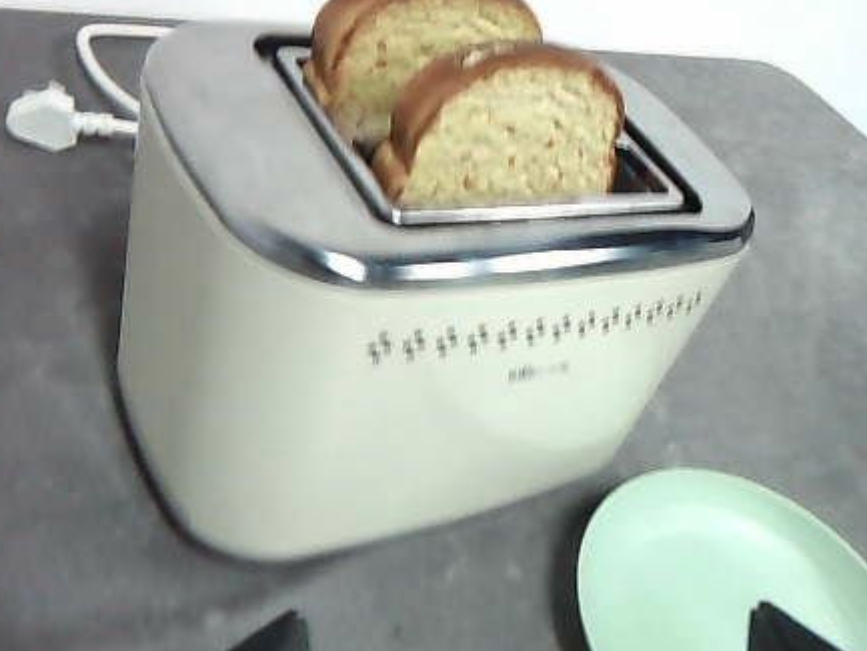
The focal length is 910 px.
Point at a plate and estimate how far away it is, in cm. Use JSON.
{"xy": [687, 547], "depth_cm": 51.6}
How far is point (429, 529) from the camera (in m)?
0.462
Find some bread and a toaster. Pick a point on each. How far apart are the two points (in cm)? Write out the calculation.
Bread: pixel (389, 23), depth ≈ 34.6 cm
Toaster: pixel (349, 367), depth ≈ 31.7 cm
Offset across the image ≈ 13.2 cm
Depth offset = 34.6 − 31.7 = 2.9 cm
Straight-line distance = √(offset across the image² + depth offset²) = √(13.2² + 2.9²) = 13.5 cm
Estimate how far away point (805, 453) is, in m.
0.626
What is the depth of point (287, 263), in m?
0.285
